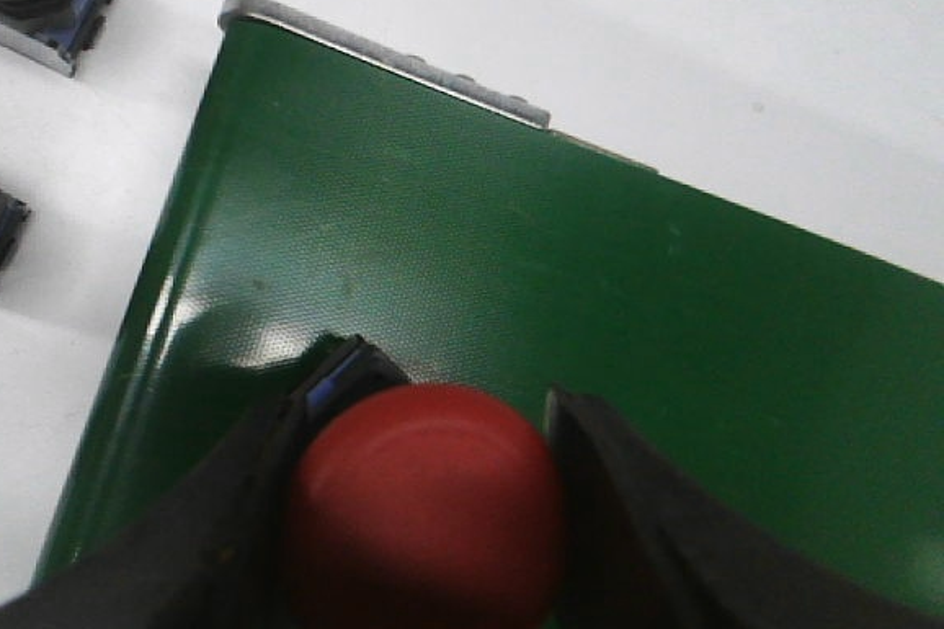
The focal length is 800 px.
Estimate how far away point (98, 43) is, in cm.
23.8
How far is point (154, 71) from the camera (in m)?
0.241
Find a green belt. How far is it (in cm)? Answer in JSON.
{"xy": [583, 337], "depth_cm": 19.5}
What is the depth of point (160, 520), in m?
0.084
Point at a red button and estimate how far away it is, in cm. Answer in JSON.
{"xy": [427, 541], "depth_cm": 10.1}
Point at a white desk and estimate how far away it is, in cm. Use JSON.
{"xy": [48, 399], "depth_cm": 22.6}
